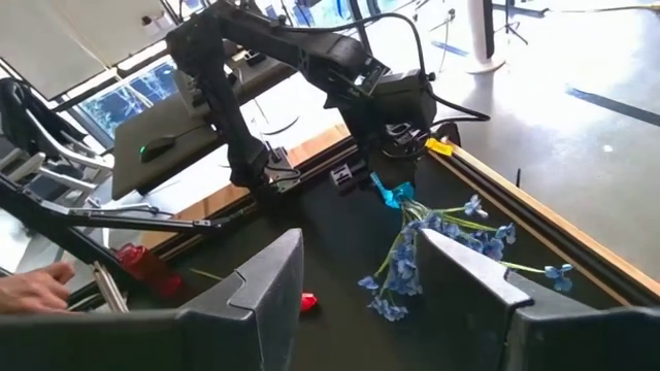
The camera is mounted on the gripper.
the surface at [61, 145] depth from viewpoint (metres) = 2.13
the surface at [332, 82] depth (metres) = 0.44
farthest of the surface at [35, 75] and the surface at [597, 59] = surface at [35, 75]
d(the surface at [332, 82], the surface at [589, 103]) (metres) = 2.01
